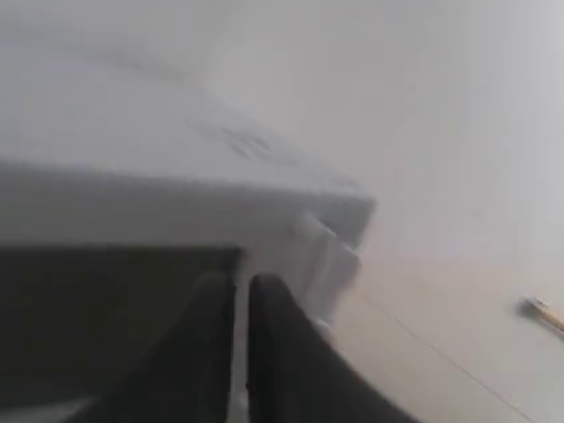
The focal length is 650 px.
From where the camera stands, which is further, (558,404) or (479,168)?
(479,168)

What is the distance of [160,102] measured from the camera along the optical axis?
61.0cm

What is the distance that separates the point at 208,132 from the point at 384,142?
0.54 m

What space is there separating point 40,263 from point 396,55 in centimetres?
69.6

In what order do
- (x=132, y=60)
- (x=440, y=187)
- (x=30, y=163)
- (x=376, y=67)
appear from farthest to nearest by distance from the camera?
(x=440, y=187) → (x=376, y=67) → (x=132, y=60) → (x=30, y=163)

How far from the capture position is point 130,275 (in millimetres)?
464

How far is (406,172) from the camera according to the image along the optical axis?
1125mm

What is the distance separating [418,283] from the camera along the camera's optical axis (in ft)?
4.02

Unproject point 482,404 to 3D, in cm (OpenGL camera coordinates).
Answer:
(25.5, -24.6, -87.7)

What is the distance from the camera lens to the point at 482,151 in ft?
4.06

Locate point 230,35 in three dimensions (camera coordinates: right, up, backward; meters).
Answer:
(-0.062, 0.210, -0.769)

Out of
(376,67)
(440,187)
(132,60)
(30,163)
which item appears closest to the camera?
(30,163)

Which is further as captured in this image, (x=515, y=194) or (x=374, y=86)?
(x=515, y=194)

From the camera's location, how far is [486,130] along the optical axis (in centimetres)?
121.2

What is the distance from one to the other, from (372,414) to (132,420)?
0.03 m

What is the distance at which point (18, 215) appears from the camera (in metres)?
0.36

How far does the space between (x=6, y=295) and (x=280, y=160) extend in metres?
0.24

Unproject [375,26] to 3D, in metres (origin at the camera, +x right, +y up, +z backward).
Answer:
(0.130, 0.259, -0.909)

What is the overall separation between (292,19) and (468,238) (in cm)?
74.5

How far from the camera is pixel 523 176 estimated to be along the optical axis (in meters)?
1.37

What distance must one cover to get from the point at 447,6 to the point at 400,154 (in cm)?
24.5

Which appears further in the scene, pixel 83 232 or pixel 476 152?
pixel 476 152

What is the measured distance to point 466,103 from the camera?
113.2 centimetres
